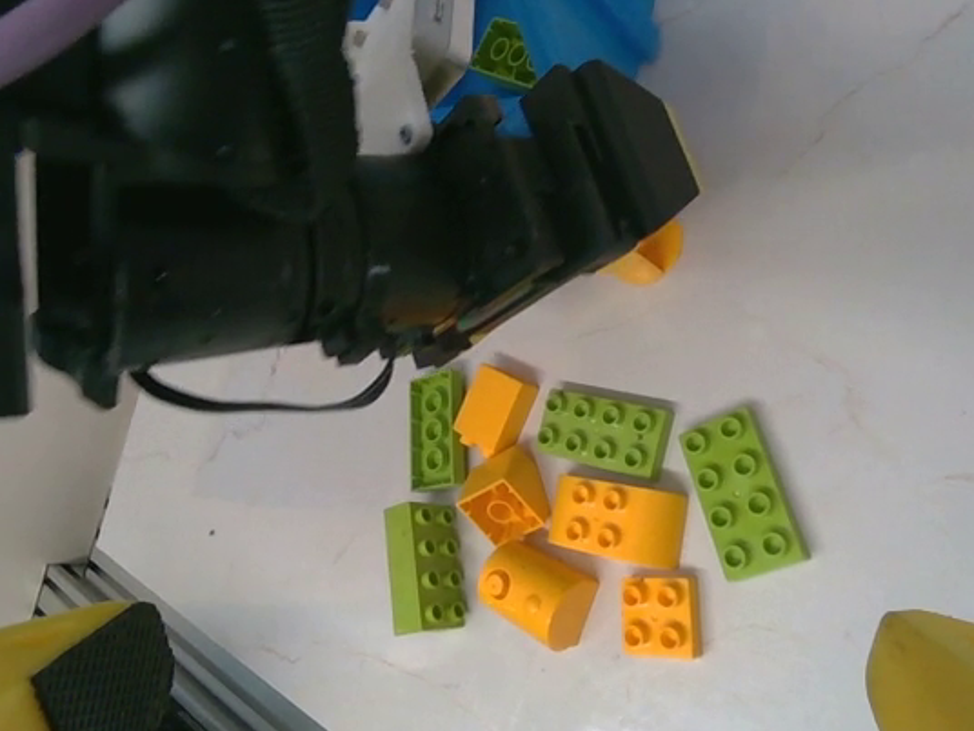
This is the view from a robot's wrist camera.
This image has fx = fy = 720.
**For a 20 millimeters opening, is the green brick @ column 756, row 539 narrow enough? True or false?**
false

**For a 60 millimeters opening, is the green lego @ column 600, row 431 narrow enough? True or false?**
true

**For a 17 millimeters opening, is the orange block @ column 535, row 590 narrow enough? True or false?**
false

**How long is the orange block @ column 535, row 590 please?**
about 51 millimeters

**Length of the green brick @ column 756, row 539?**
about 64 millimeters

**Of the green lego @ column 600, row 431 and the green brick @ column 756, row 539, which sits deeper in the scene?**
the green lego

